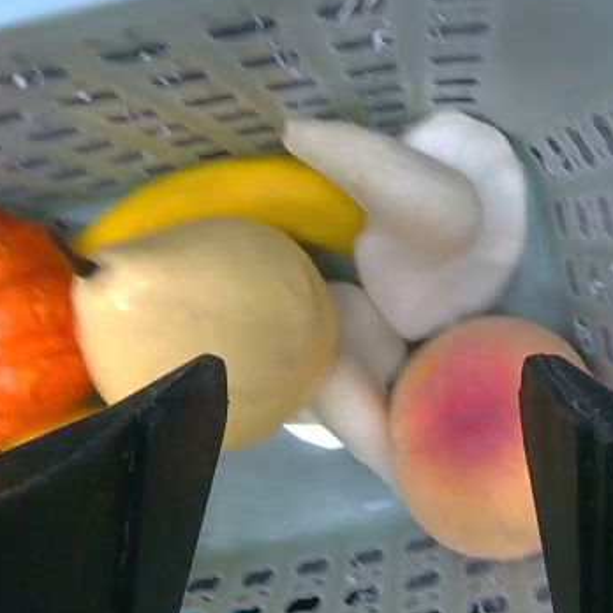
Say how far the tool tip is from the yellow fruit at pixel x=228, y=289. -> 6.6 cm
